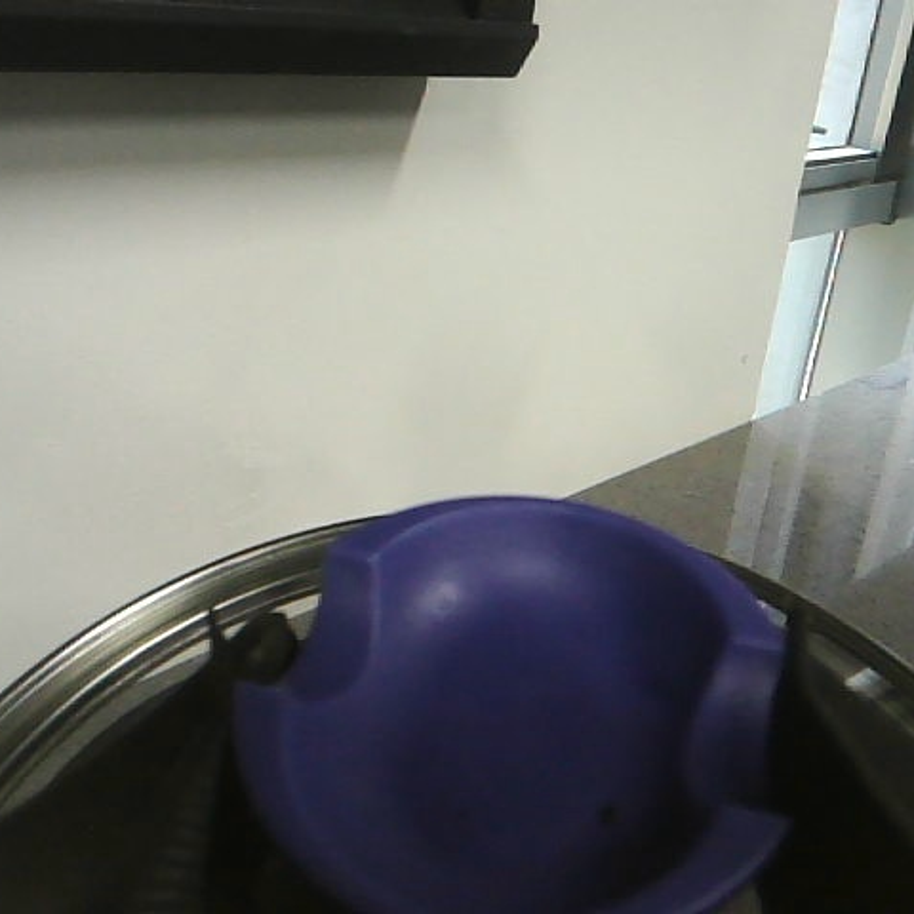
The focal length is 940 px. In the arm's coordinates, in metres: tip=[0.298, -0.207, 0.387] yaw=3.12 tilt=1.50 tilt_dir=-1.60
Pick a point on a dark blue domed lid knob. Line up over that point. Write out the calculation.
Dark blue domed lid knob: pixel (511, 715)
Going straight down, the gripper lands at: (517, 685)
Error right in the picture ≈ -0.001 m
Error up in the picture ≈ -0.010 m
Picture right, in the arm's axes = (cos(yaw), sin(yaw)) = (cos(3.12), sin(3.12)) = (-1.000, 0.022)
Picture up, in the arm's axes = (-sin(yaw), cos(yaw)) = (-0.022, -1.000)
Move = error right · picture right + error up · picture up = -0.001 · (-1.000, 0.022) + (-0.010) · (-0.022, -1.000) = (0.001, 0.010) m
New position = tip + move = (0.298, -0.207) + (0.001, 0.010) = (0.299, -0.197) m
Distance to move = √(0.001² + 0.010²) = 0.010 m
Lined up already (within 0.02 m)? 0.010 < 0.02, so yes
